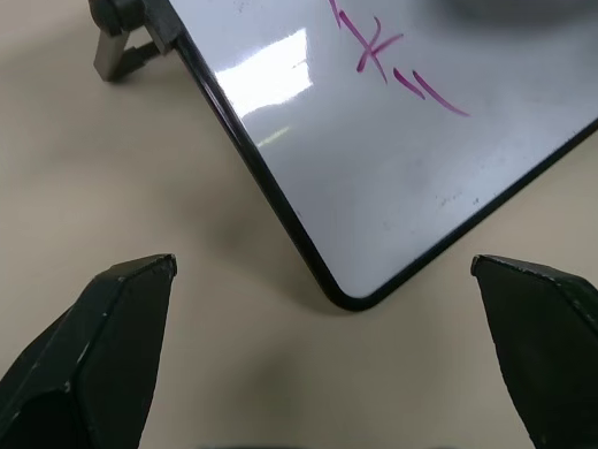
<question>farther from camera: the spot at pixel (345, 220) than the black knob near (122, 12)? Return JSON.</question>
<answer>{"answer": true}</answer>
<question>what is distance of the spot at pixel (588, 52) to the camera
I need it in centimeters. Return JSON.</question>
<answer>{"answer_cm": 18.9}</answer>
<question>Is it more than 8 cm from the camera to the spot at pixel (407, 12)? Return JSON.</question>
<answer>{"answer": true}</answer>
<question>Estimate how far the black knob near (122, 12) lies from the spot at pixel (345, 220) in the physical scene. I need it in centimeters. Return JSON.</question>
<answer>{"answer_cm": 9.2}</answer>
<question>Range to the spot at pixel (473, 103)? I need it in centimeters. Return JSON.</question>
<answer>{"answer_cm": 17.0}</answer>
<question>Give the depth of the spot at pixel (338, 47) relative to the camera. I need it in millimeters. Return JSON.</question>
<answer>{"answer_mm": 153}</answer>
